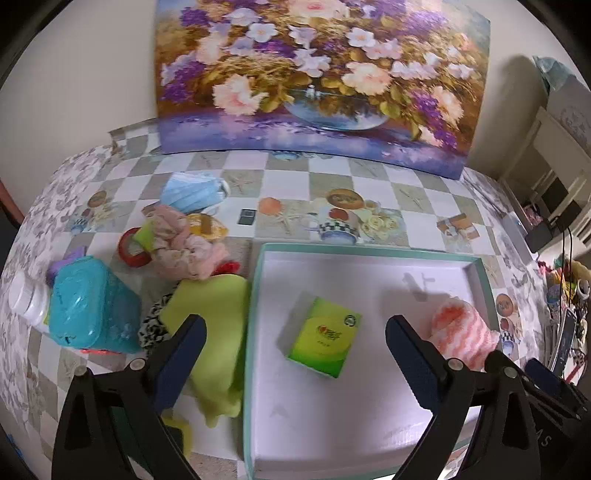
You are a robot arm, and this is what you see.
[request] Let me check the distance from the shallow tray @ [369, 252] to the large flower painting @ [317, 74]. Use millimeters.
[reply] The distance separating the shallow tray @ [369, 252] and the large flower painting @ [317, 74] is roughly 275 millimeters.
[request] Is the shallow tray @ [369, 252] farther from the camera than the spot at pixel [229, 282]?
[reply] Yes.
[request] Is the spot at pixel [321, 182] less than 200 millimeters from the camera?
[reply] No.
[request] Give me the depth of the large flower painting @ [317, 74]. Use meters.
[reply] From where the picture was taken, the large flower painting @ [317, 74] is about 0.263 meters away.
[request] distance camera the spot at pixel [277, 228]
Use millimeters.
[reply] The camera is separated from the spot at pixel [277, 228] by 274 millimeters.
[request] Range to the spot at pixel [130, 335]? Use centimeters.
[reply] The spot at pixel [130, 335] lies at roughly 16.8 centimeters from the camera.
